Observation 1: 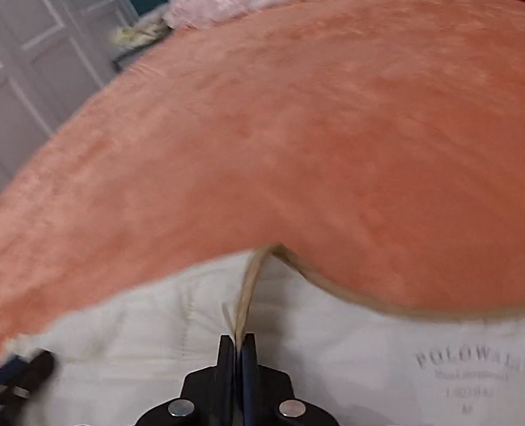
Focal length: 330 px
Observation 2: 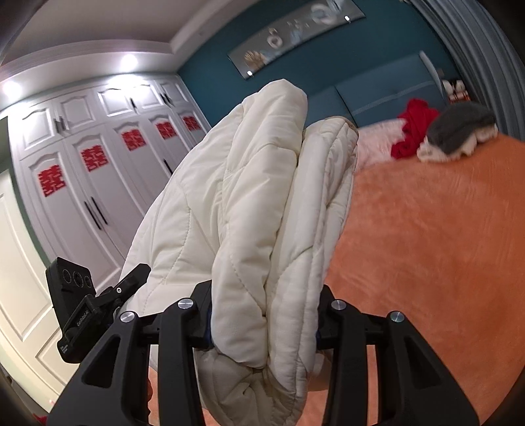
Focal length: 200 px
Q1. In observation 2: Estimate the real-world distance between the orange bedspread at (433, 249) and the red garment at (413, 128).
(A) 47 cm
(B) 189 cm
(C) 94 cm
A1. (C)

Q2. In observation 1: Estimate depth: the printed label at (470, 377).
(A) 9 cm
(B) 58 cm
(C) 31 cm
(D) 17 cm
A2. (A)

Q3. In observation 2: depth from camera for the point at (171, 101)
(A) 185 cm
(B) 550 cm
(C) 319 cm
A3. (A)

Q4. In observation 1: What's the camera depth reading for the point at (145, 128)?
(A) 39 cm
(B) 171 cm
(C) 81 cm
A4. (A)

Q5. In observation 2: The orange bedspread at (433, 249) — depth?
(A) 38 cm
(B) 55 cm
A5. (A)

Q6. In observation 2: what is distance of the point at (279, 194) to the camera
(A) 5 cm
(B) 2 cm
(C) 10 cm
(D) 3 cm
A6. (C)

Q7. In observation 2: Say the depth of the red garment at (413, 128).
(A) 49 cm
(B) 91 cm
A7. (B)

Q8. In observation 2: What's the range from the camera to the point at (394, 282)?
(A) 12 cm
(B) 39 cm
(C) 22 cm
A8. (B)

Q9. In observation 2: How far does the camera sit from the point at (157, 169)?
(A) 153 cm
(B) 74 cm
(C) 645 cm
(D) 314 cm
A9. (A)

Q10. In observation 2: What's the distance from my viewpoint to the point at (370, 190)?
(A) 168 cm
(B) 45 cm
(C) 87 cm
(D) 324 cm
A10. (C)

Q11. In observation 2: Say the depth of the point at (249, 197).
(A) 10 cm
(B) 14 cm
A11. (A)

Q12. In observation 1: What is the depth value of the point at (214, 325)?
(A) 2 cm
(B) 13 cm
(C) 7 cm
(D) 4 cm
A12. (B)

